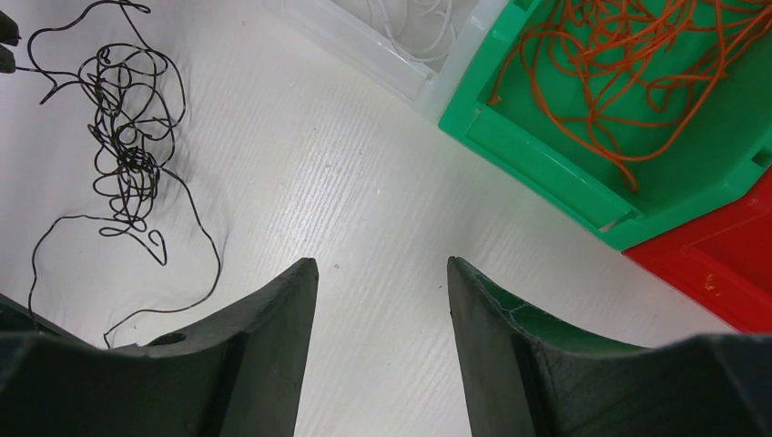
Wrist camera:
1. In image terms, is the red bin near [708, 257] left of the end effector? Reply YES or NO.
NO
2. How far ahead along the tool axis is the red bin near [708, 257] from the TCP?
Still 24mm.
